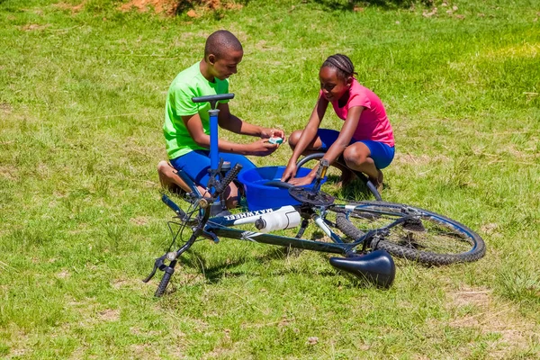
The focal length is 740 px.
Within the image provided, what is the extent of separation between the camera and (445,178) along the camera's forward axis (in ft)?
20.4

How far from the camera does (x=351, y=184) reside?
19.9 feet

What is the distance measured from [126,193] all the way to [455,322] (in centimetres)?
297

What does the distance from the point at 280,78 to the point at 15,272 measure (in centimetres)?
569

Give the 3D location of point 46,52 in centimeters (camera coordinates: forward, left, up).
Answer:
(1033, 312, 178)

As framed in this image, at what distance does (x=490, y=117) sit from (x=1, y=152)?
5095 mm

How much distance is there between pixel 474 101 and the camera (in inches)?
341

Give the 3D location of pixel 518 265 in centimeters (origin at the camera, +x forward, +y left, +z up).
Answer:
(454, -153, -52)

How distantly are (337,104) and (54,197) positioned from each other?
233 cm

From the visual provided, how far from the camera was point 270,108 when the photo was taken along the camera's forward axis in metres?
8.52

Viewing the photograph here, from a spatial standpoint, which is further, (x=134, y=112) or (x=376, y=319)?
(x=134, y=112)

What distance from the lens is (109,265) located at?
4.58 meters

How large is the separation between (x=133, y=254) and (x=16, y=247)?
0.78 meters

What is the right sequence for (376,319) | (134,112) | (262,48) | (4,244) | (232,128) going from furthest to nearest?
(262,48), (134,112), (232,128), (4,244), (376,319)

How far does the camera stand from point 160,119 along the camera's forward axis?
802 cm

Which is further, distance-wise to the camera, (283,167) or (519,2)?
(519,2)

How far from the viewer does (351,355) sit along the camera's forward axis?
3.65m

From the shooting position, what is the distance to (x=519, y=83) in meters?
9.01

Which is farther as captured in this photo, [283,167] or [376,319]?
[283,167]

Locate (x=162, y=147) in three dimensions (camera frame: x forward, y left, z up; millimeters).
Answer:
(7180, 1044, 319)

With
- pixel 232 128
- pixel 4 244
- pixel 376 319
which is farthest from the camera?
pixel 232 128

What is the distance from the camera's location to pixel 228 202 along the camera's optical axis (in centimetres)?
543

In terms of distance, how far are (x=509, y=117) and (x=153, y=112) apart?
395 cm
